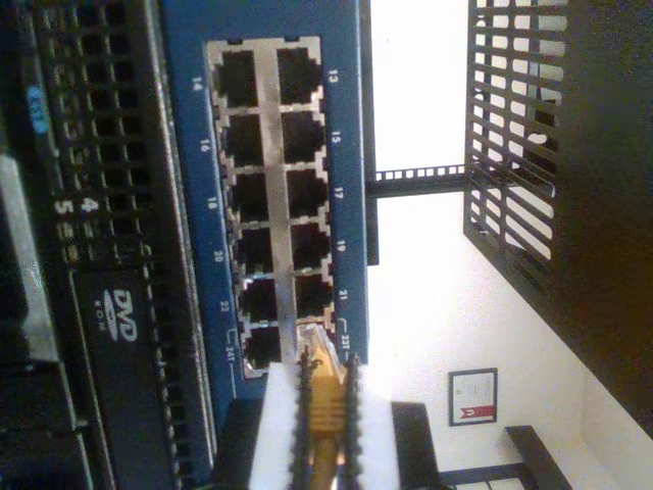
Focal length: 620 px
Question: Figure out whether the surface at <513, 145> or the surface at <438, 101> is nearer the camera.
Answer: the surface at <513, 145>

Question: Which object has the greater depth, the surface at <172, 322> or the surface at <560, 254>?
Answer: the surface at <560, 254>

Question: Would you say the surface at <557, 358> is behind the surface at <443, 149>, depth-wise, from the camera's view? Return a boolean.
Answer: true

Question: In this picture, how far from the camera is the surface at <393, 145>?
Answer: 2.83 m

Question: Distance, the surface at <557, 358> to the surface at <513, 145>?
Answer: 3.54 m

